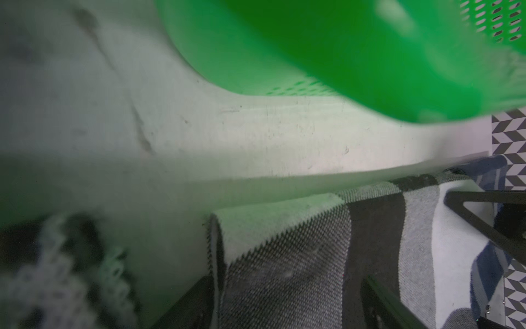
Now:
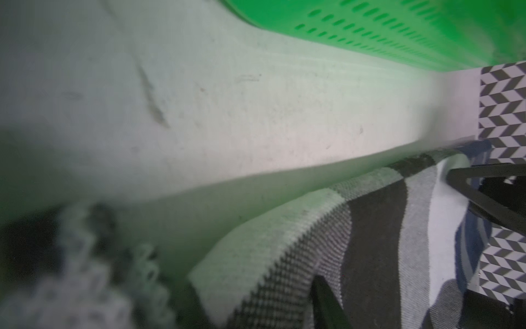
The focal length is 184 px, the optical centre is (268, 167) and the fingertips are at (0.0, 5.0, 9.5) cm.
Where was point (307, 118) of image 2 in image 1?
[288, 142]
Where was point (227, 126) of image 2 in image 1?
[208, 150]
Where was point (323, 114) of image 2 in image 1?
[304, 138]
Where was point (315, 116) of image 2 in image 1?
[295, 139]
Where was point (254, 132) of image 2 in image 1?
[233, 154]
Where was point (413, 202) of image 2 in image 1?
[413, 216]
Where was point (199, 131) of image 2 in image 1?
[182, 156]
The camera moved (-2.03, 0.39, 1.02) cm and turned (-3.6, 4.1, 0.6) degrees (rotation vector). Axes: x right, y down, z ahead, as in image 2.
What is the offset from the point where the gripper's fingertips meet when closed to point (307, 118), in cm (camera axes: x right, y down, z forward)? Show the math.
Same point in image 1: (288, 142)
Lens distortion: small
Without the rotation = (288, 142) rotated by (3.6, -4.1, -0.6) degrees = (275, 130)
Shift in x = 275 - 307 = -32 px
Pixels from centre = 275 - 268 = 7 px
Depth = (focal length * move right - pixels from centre * move ahead) / shift = (184 * (-2.03) - 7 * 1.02) / (-32) = (-373.52 - 7.14) / (-32) = -380.66 / (-32) = 11.9 cm
Right of the camera ≈ 2.6 cm
Down from the camera ≈ -2.9 cm
From the fingertips = (right, down, depth) - fingertips = (2.6, -2.9, 11.9) - (0.0, 5.0, 9.5) = (2.6, -7.9, 2.4) cm
Would closing now pinch that exact spot? no
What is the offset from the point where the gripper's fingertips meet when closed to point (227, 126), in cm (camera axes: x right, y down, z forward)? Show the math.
Same point in image 1: (208, 150)
Lens distortion: small
Without the rotation = (208, 150) rotated by (3.6, -4.1, -0.6) degrees = (192, 138)
Shift in x = 192 - 227 = -35 px
Pixels from centre = 192 - 268 = -76 px
Depth = (focal length * move right - pixels from centre * move ahead) / shift = (184 * (-2.03) - (-76) * 1.02) / (-35) = (-373.52 - (-77.52)) / (-35) = -296 / (-35) = 8.5 cm
Right of the camera = (x - centre x) * depth / focal length = (227 - 268) * 8.5 / 184 = -1.9 cm
Down from the camera = (y - centre y) * depth / focal length = (126 - 167) * 8.5 / 184 = -1.9 cm
From the fingertips = (right, down, depth) - fingertips = (-1.9, -1.9, 8.5) - (0.0, 5.0, 9.5) = (-1.9, -6.9, -1.0) cm
Would closing now pinch that exact spot? no
